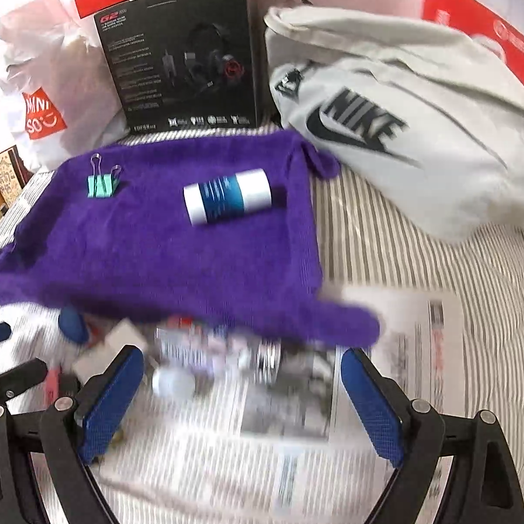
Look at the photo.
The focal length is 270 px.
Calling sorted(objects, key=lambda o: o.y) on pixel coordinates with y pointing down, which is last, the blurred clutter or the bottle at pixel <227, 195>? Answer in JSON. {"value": "the blurred clutter"}
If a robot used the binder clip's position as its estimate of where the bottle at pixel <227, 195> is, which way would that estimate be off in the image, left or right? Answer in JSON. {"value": "left"}
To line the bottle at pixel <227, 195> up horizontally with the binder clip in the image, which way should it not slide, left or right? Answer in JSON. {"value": "right"}
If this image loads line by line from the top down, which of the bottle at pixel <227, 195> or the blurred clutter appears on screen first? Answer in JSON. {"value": "the bottle"}
